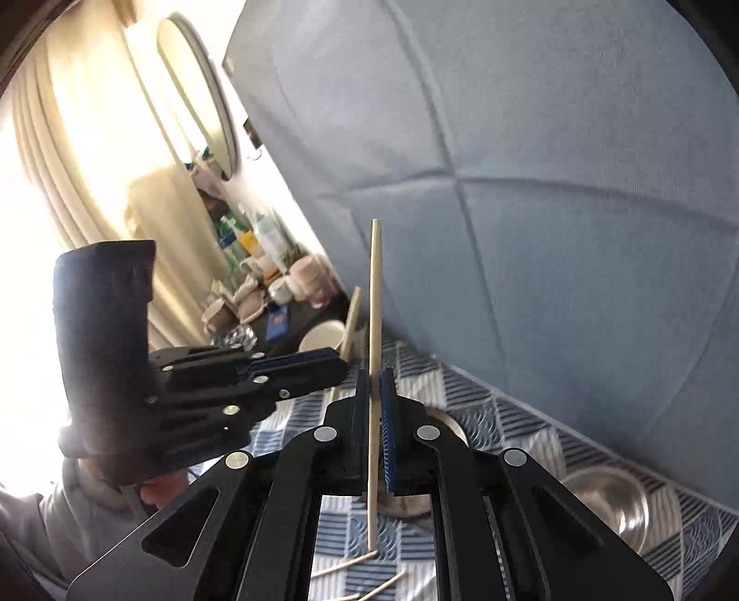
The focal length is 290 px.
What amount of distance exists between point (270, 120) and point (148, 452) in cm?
42.5

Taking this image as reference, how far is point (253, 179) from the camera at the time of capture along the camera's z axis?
0.591 meters

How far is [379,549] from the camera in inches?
10.41

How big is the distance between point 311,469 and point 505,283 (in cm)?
21.6

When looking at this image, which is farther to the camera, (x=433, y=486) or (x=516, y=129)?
(x=516, y=129)

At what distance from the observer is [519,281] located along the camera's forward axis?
20.7 cm

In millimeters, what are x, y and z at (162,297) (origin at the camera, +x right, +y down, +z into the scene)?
(-791, -39, 886)

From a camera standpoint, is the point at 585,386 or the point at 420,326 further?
the point at 420,326

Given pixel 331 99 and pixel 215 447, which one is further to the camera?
pixel 331 99

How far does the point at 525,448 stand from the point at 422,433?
31.8 centimetres

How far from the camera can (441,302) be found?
330 millimetres

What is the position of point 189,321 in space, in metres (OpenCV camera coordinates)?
(-0.713, 0.055, 0.972)

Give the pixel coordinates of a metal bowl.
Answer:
[614,499]

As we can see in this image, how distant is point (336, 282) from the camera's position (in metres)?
0.618

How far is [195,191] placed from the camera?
0.893 metres

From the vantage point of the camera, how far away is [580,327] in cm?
17.8

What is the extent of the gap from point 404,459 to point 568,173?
0.162 m

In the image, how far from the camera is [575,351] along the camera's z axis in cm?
19.7
